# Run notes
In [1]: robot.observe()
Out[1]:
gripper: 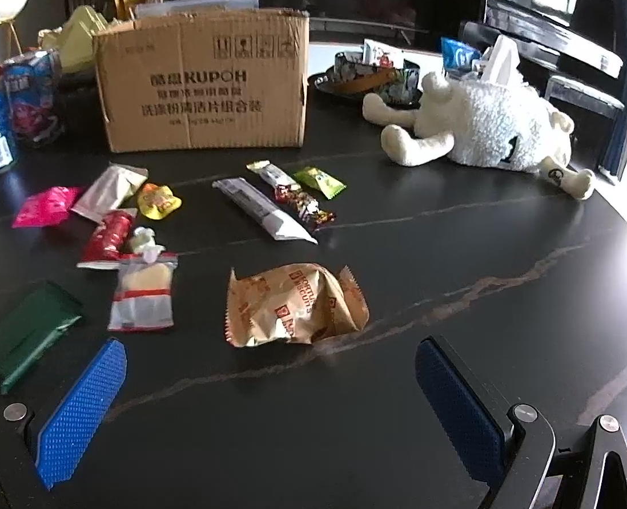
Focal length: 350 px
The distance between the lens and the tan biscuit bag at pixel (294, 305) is 18.3 centimeters.
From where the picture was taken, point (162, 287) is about 21.6 centimeters away.
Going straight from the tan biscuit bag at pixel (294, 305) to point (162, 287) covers 9.5 centimeters.
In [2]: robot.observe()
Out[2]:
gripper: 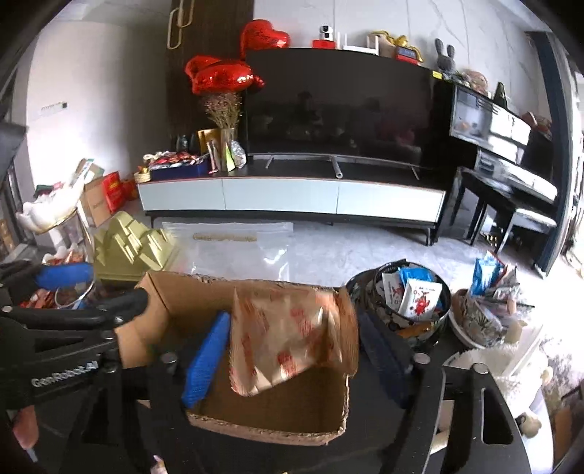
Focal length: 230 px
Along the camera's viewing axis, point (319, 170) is 124.0 centimeters out.
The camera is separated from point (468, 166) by 89.5 centimeters.
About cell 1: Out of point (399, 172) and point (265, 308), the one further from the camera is point (399, 172).
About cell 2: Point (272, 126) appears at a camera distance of 125.2 centimeters.
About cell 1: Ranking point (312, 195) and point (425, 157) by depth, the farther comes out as point (425, 157).
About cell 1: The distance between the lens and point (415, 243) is 28.6 centimeters.
